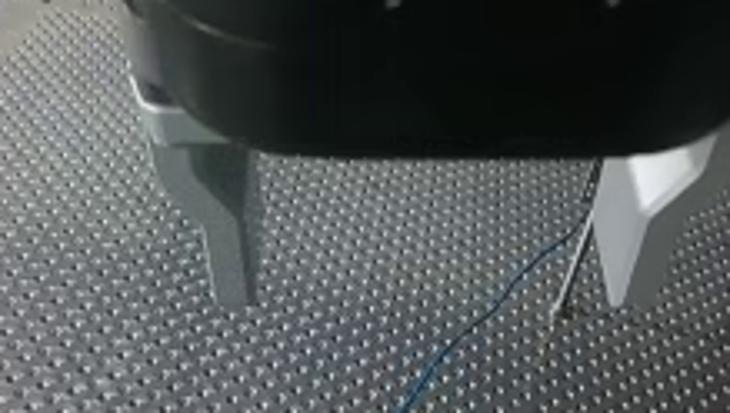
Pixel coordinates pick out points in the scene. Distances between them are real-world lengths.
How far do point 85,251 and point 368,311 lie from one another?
21.9cm

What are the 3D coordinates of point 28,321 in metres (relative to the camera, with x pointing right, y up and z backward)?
(-0.232, -0.079, -0.693)

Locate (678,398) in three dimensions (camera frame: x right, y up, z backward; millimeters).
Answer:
(229, -140, -739)

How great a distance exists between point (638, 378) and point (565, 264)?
0.13m

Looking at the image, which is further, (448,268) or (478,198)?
(478,198)

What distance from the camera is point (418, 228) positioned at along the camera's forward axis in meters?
0.86

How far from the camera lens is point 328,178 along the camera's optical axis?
35.46 inches

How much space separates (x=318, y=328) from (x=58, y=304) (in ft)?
0.61

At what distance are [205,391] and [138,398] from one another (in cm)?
4.3

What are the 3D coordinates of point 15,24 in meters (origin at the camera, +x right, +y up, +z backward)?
(-0.356, 0.184, -1.038)

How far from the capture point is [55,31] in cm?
103.8

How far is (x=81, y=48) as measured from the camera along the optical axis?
102.2cm

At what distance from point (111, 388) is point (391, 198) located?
32.8 cm

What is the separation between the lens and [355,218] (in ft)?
2.81

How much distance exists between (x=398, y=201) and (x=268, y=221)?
0.12 m

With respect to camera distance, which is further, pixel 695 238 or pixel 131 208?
pixel 695 238

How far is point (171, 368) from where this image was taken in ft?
2.23

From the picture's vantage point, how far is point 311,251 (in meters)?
0.81

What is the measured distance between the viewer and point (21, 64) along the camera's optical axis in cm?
97.3

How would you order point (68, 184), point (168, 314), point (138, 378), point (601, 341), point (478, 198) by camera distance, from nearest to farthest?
point (138, 378) → point (168, 314) → point (601, 341) → point (68, 184) → point (478, 198)

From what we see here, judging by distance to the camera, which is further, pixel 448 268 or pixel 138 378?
pixel 448 268

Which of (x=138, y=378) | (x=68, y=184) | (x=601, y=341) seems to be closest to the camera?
(x=138, y=378)

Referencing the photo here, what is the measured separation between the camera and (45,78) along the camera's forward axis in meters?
0.96
